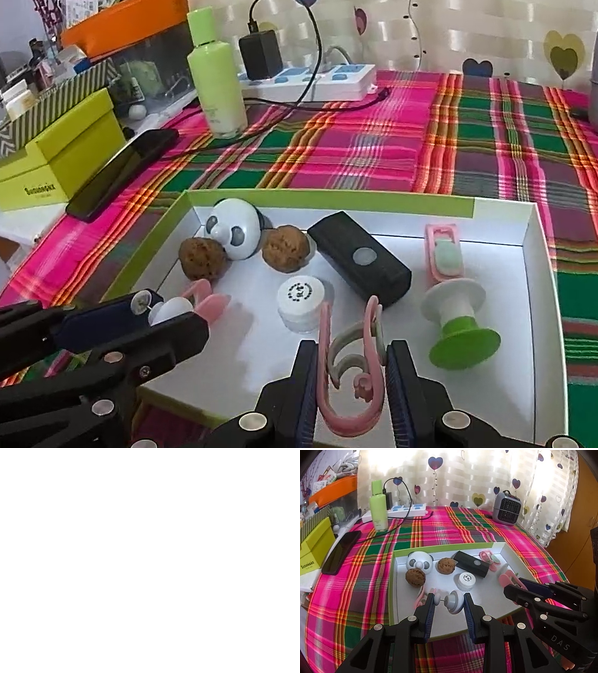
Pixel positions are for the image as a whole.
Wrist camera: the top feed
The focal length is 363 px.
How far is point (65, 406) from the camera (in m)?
0.078
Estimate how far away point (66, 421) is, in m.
0.066
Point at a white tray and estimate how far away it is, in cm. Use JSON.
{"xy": [546, 279], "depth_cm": 15.9}
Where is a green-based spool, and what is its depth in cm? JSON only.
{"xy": [458, 325], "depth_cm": 15.0}
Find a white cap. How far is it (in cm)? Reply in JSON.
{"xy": [302, 299], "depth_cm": 18.3}
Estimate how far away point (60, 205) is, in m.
0.360
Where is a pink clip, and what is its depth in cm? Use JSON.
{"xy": [345, 425], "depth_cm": 10.1}
